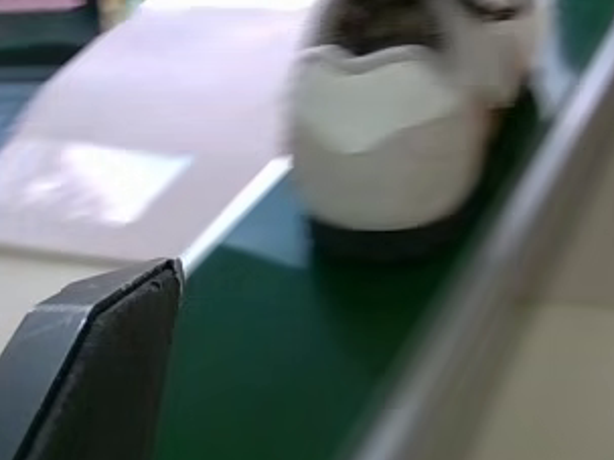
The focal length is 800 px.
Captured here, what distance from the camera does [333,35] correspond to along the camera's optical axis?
23.3 cm

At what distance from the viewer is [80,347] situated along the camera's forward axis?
0.074m

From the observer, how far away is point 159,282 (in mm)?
95

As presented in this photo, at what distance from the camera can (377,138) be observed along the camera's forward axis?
21.4 cm

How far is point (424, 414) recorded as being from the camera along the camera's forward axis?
185 mm

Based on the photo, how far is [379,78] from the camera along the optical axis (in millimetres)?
214

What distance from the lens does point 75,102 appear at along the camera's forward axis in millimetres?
493

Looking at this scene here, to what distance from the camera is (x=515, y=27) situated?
9.61 inches

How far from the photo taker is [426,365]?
194 millimetres

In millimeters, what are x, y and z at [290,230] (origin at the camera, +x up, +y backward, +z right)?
(0, -247, -5)
